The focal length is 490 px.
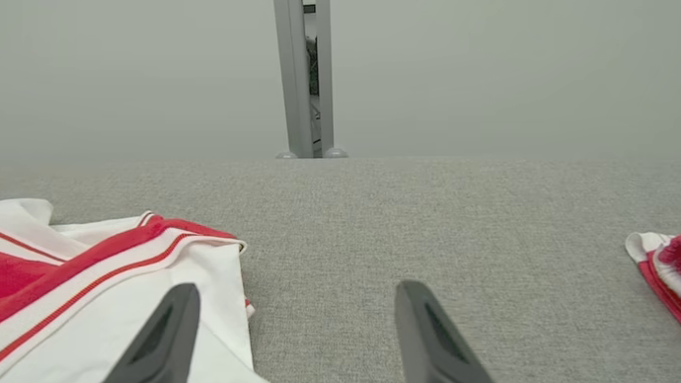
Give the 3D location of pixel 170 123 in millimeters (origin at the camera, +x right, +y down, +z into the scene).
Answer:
(-253, -100, 718)

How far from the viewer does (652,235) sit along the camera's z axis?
11.24 inches

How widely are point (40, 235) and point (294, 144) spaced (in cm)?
49.8

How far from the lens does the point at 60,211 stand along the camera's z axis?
34.4 cm

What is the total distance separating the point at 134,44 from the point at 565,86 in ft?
1.867

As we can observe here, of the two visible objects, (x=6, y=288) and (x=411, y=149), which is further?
(x=411, y=149)

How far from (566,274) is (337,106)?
48.5 centimetres

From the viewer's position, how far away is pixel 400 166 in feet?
1.375

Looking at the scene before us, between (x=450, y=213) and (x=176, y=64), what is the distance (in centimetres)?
49.1

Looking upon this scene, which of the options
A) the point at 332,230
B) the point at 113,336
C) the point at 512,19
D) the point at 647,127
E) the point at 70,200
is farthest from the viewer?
the point at 647,127

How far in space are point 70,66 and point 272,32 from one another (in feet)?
0.970

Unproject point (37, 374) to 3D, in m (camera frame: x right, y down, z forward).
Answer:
(-0.114, 0.068, 0.165)

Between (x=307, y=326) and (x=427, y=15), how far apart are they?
0.511 metres

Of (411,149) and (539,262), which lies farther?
(411,149)

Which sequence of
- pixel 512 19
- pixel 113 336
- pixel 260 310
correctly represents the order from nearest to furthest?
1. pixel 113 336
2. pixel 260 310
3. pixel 512 19

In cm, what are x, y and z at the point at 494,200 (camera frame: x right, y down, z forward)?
(10.5, 0.8, 35.0)

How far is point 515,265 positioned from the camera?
0.280 meters

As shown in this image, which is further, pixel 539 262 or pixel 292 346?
pixel 539 262

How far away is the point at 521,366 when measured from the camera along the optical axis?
21.5 centimetres

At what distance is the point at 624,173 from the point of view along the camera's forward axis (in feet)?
1.303

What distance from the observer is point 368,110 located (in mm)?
710

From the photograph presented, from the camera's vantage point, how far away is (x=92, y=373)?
0.555 feet

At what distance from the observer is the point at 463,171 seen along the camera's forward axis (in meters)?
0.404
